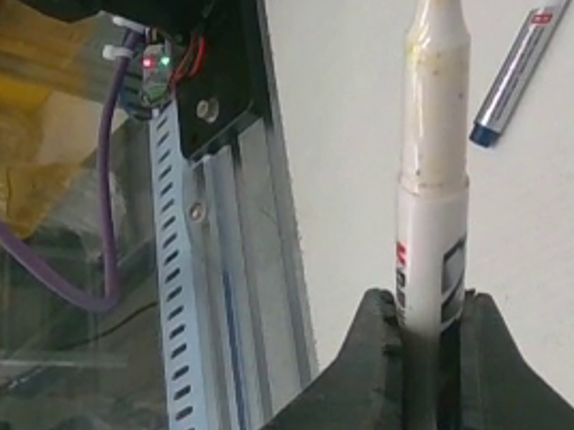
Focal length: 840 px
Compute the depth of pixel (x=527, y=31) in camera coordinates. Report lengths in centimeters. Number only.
29.5

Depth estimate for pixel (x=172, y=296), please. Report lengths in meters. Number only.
0.480

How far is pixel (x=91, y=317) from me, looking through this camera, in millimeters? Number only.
567

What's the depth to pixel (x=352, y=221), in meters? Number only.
0.367

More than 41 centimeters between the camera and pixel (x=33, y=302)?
yes

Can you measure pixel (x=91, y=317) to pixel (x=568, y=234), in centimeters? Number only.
36.9

